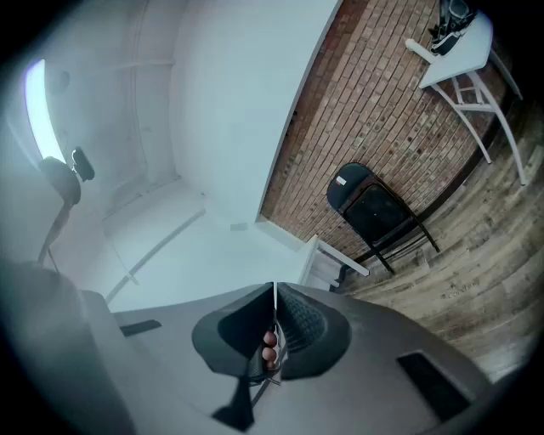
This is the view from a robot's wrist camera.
[request] how about pixel (301, 183), is it farther than 280 cm from the camera
Yes or no?
[reply] No.
[request] Which of pixel (184, 207) and pixel (341, 116) is at the greater distance from the camera? Use a full sentence.
[reply] Looking at pixel (184, 207) and pixel (341, 116), the one further back is pixel (184, 207).
[request] If you stretched a string from pixel (194, 160) straight to pixel (184, 207), how long would it be? No need to be exact. Use a full sentence.
[reply] The real-world distance between pixel (194, 160) and pixel (184, 207) is approximately 65 cm.
[request] distance from camera to pixel (327, 183)? No need to be exact. Use a full sentence.
[reply] Measured from the camera, pixel (327, 183) is 104 cm away.
[request] What's the camera's distance to pixel (194, 160)? No need to be exact. Use a full sentence.
[reply] The range from the camera to pixel (194, 160) is 143 cm.
[request] Where along the depth axis is pixel (211, 228), counting from the camera? No need to be exact. Use a full sentence.
[reply] Relative to the camera, pixel (211, 228) sits at a depth of 147 cm.
